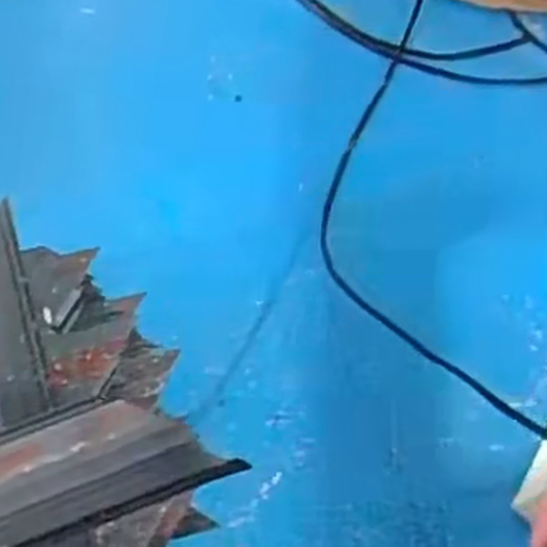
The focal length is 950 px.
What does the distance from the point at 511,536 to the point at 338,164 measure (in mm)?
538

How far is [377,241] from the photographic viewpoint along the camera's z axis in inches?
52.56

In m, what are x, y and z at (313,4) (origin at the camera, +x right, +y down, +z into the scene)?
(0.061, -0.408, 1.414)

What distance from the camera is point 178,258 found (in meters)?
1.29

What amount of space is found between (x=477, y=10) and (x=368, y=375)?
1.929 ft

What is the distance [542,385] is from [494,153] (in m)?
0.35

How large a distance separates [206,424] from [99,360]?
0.58m

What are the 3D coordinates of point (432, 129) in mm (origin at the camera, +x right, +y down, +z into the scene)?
(234, -212, 1397)

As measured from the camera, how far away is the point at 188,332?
1.25 m

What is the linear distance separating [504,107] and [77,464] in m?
1.09

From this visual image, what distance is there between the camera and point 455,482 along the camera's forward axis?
1223 millimetres

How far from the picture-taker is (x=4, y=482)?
475 millimetres

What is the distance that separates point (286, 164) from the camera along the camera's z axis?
1356mm

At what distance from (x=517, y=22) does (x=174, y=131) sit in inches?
21.61

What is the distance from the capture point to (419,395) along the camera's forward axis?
1244 millimetres

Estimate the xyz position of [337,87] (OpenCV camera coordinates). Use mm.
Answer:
(94, -274, 1390)

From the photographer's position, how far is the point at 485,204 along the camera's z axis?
1.38 m

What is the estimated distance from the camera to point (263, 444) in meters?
1.22
